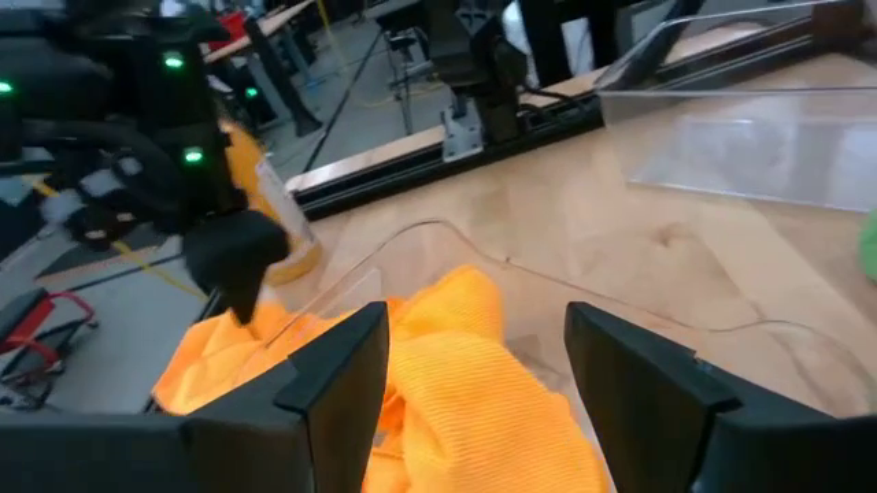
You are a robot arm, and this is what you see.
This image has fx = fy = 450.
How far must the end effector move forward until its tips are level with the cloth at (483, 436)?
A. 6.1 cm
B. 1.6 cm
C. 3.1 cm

A. 6.1 cm

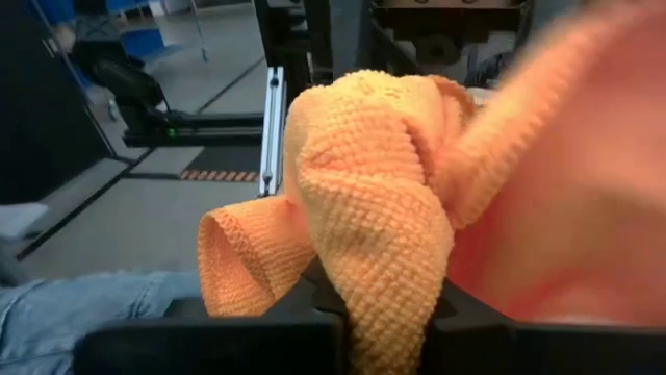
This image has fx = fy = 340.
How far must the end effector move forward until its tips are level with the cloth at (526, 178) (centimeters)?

1.3 cm.

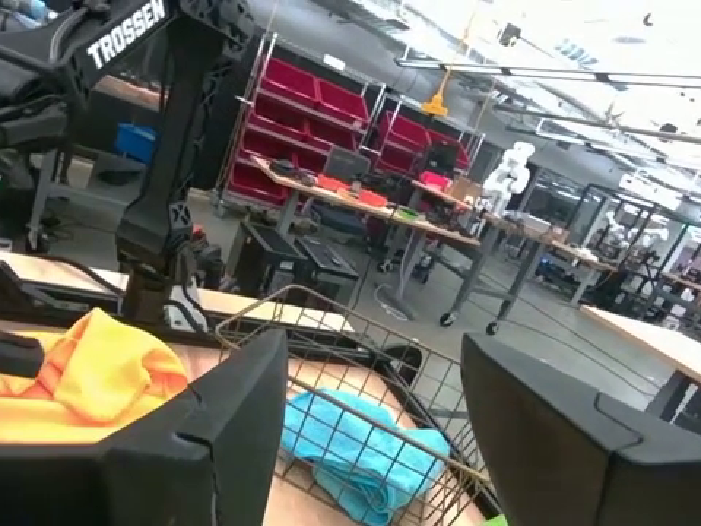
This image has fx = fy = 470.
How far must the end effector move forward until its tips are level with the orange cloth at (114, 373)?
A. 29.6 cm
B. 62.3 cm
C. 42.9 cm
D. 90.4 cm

A. 29.6 cm

